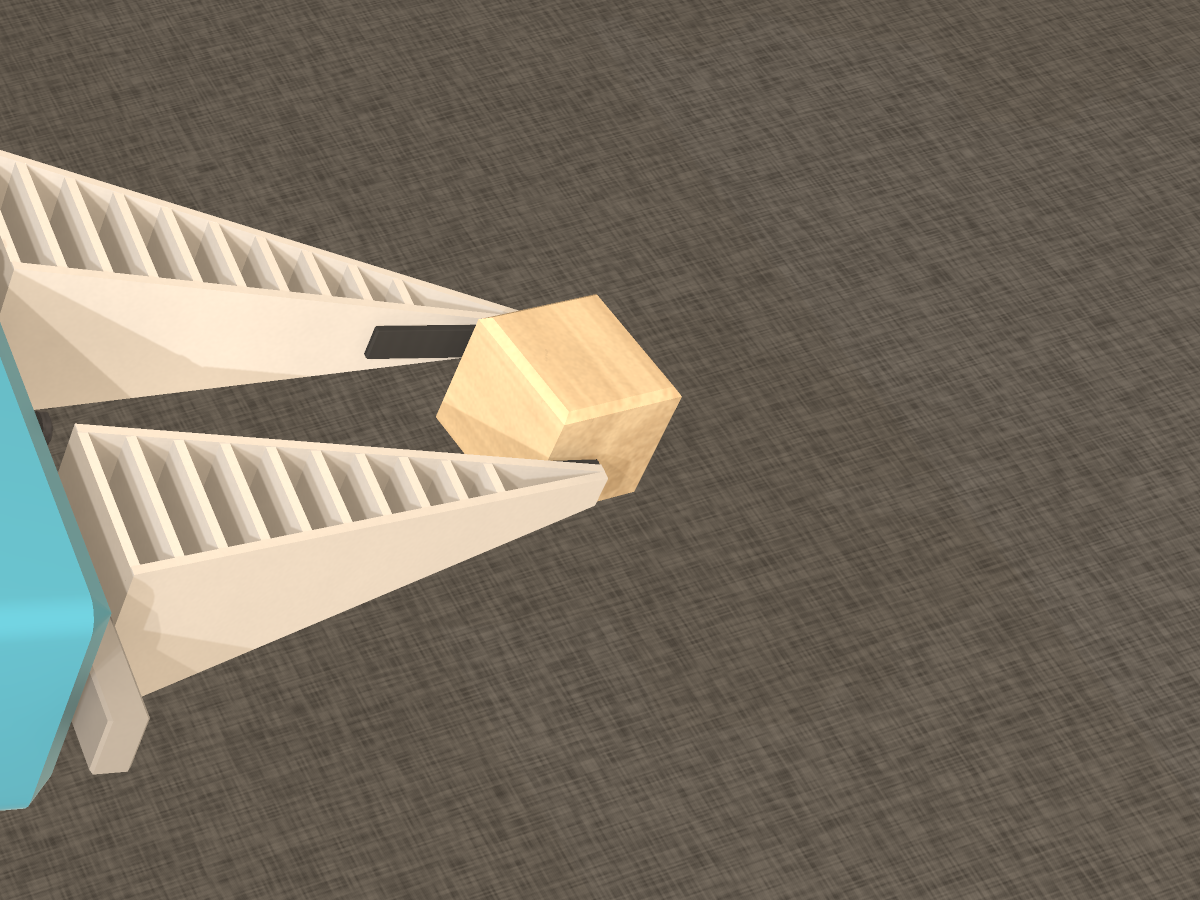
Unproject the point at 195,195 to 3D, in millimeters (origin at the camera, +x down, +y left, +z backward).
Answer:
(-137, 217, -1813)

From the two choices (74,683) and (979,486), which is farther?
(979,486)

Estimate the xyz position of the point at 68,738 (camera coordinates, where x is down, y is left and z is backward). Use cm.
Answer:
(12.9, 23.7, -150.4)

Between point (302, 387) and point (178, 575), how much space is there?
4.040 feet

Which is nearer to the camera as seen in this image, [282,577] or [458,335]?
[282,577]

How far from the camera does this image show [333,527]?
481 mm

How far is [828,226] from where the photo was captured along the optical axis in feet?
5.849

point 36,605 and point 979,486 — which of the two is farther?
point 979,486

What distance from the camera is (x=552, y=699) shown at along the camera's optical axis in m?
1.518

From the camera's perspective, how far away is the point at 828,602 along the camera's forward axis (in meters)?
1.563

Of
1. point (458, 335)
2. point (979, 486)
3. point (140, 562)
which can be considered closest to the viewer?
point (140, 562)

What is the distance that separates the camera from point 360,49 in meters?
1.917

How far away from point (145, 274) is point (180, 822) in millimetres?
984

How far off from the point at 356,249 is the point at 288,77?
16.7cm

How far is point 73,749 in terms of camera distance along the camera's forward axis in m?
1.498

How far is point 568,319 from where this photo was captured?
53.2 cm

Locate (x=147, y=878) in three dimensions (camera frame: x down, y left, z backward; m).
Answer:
(0.183, 0.193, -1.439)

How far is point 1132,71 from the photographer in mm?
1888

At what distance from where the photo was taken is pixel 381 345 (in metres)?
0.530

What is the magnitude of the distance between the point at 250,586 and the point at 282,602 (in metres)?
0.010

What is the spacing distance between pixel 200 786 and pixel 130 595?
1037 mm

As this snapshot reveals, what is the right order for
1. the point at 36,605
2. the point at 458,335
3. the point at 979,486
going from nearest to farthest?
the point at 36,605, the point at 458,335, the point at 979,486

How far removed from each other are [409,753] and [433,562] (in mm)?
997
